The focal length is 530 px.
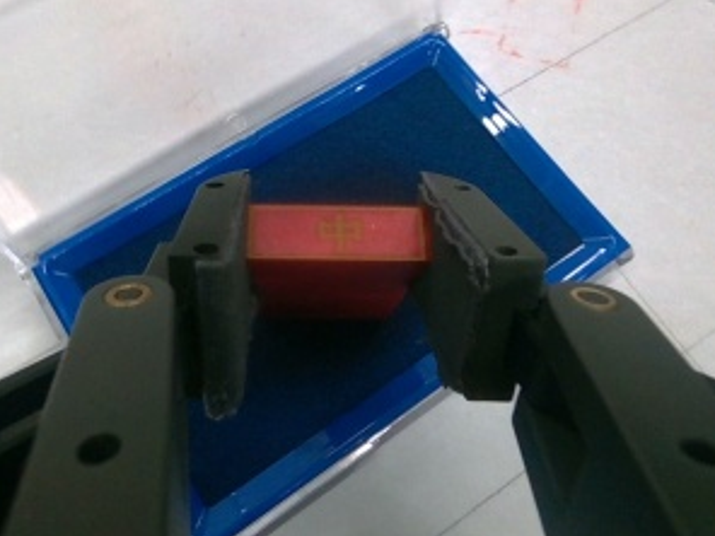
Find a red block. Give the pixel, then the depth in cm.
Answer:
(336, 257), 10.0 cm

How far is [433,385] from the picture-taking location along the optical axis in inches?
5.04

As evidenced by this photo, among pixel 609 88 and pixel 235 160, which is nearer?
pixel 235 160

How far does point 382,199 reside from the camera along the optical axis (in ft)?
0.468

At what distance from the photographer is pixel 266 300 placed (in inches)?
4.64

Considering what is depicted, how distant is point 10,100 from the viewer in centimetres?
15.3

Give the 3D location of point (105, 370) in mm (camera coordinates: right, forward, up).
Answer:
(-30, 59, -12)

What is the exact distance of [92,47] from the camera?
162 millimetres

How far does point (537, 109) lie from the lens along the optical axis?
0.174 m

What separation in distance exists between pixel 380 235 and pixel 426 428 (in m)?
0.062

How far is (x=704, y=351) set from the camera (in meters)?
0.156

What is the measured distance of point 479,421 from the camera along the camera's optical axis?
0.467 ft

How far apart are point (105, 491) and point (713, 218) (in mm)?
182

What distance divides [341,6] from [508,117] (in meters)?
0.072

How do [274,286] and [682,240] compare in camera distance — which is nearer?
[274,286]

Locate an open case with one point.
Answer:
(522, 213)

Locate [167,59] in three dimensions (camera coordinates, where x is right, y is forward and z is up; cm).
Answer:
(-6.2, 16.4, 6.8)

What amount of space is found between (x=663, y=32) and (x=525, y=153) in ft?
0.278

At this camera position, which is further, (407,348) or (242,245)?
(407,348)
